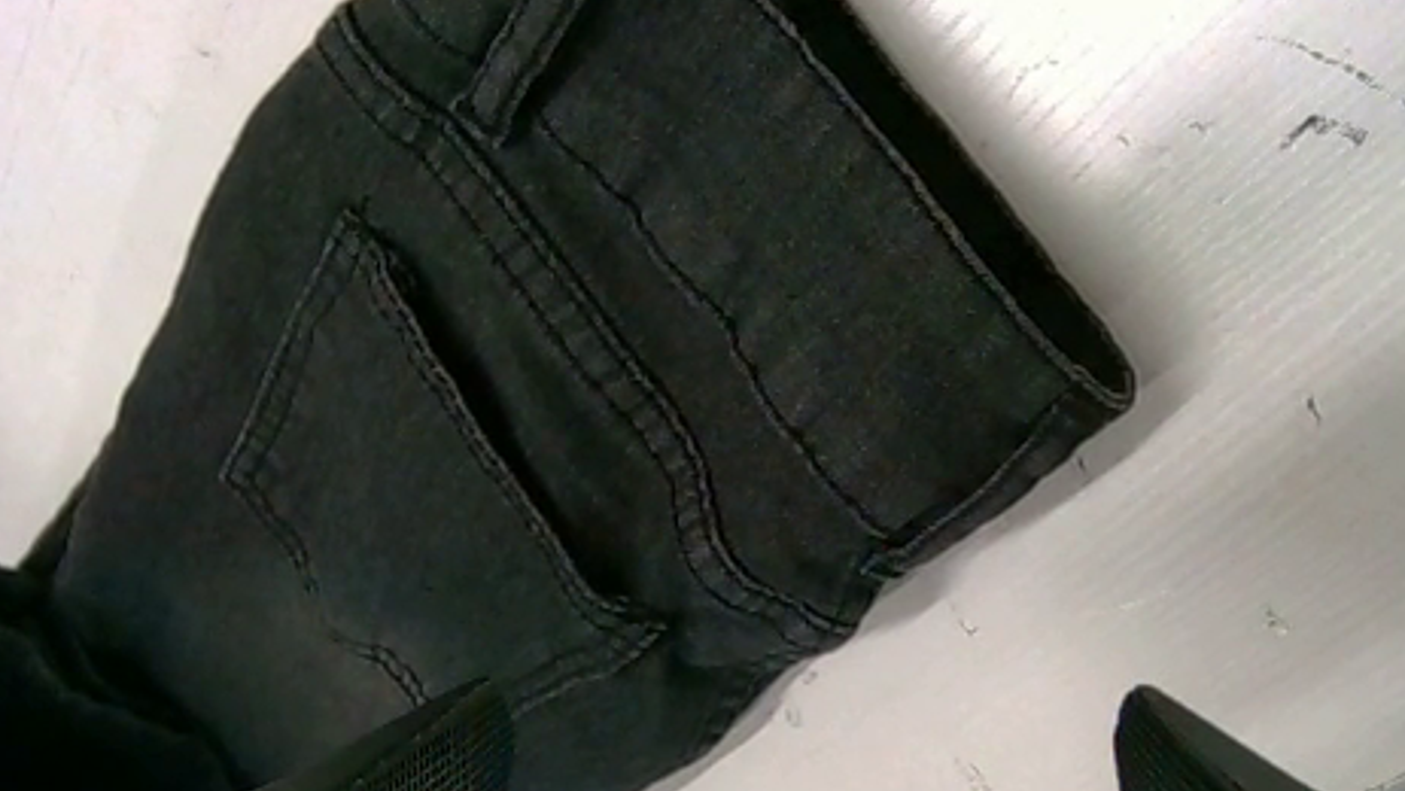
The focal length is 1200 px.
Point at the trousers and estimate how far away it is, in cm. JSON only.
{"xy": [555, 336], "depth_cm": 25.3}
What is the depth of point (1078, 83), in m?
0.23
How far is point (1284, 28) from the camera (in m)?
0.22
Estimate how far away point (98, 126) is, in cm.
33.3
